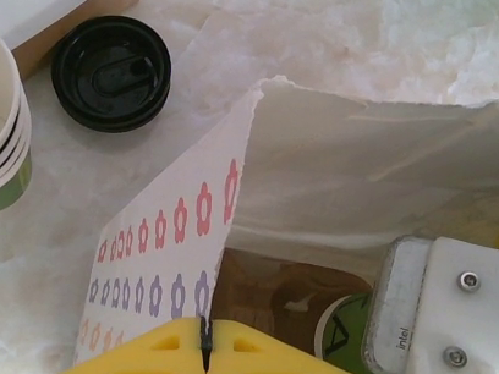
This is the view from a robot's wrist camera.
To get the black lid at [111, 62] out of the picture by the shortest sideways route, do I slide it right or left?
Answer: left
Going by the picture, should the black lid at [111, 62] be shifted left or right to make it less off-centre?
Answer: right
